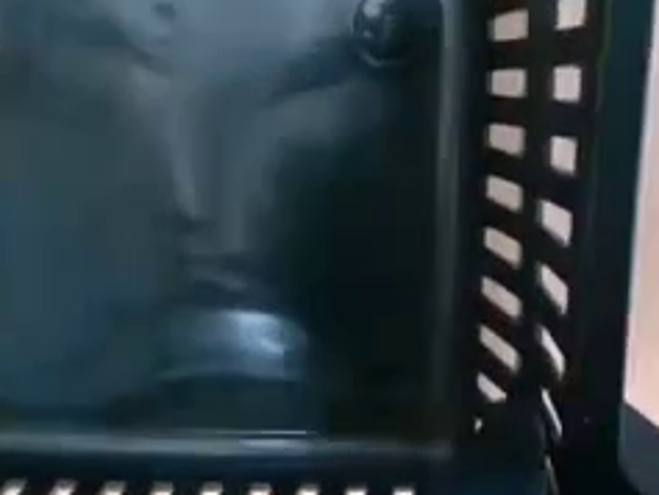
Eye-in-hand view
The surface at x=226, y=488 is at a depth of 14cm.
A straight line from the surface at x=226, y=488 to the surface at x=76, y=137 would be 6cm long.
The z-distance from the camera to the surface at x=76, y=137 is 14cm.
